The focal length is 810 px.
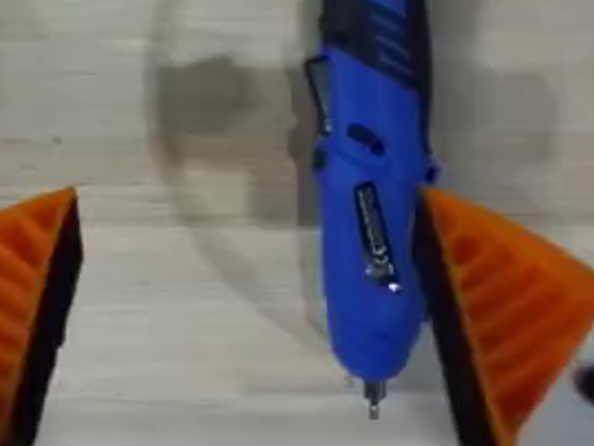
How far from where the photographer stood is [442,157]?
38.7 cm

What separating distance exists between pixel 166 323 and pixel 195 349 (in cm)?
2.0

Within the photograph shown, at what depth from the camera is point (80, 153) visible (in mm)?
381

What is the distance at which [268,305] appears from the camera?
40.6cm

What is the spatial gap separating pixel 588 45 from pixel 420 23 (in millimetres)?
87

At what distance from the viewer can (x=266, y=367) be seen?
41.6cm

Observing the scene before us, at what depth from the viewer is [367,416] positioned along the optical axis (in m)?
0.425

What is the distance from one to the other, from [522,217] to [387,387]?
0.108 metres

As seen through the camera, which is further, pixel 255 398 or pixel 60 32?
pixel 255 398

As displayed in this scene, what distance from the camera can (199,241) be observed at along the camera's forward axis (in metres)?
0.395

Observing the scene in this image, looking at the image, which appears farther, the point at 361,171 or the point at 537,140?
the point at 537,140

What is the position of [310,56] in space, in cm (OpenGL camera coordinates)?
(0.6, 7.7, -37.1)

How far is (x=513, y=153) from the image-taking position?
38.8 cm

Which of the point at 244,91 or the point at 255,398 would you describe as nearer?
the point at 244,91

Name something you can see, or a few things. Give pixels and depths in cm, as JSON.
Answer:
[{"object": "screwdriver", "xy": [365, 115], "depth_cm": 34.1}]

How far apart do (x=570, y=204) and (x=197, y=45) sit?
0.629 ft

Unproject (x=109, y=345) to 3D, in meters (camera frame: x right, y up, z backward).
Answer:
(-0.096, -0.062, -0.410)

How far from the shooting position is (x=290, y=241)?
39.7 centimetres
